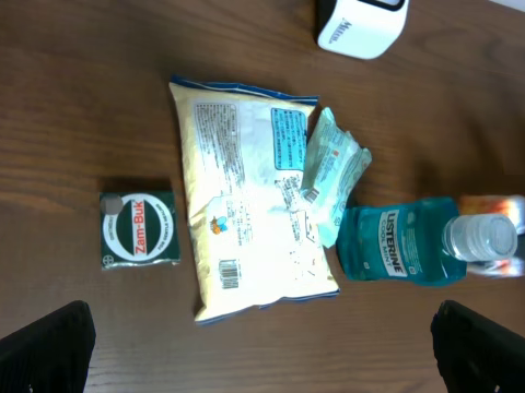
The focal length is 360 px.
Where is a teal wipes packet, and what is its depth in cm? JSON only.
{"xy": [338, 159], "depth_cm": 36.0}
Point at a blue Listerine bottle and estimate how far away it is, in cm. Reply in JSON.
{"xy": [411, 241], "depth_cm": 28.9}
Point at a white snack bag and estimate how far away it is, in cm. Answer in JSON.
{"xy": [255, 239], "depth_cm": 30.7}
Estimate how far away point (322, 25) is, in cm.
39.9
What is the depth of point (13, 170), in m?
0.288
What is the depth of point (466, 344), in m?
0.081
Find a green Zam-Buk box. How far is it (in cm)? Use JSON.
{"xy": [139, 213], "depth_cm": 29.3}
